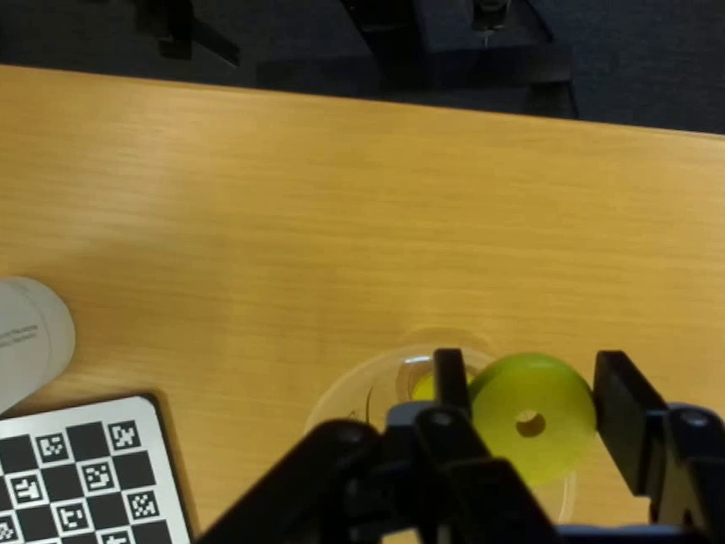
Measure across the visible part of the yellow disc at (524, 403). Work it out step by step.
Actual size ≈ 3.5 cm
Opposite edges: (488, 367), (579, 457)
Size in pixels = √((579 - 488)² + (457 - 367)²) = 128 px
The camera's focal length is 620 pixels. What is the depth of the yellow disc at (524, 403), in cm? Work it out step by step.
Depth = focal length · actual size / size in pixels = 620 · 3.5 / 128 = 17.0 cm
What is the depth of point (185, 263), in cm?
31.1
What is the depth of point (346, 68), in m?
1.200
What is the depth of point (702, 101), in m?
1.185
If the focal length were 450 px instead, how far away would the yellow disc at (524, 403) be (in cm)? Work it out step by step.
Depth = focal length · actual size / size in pixels = 450 · 3.5 / 128 = 12.3 cm
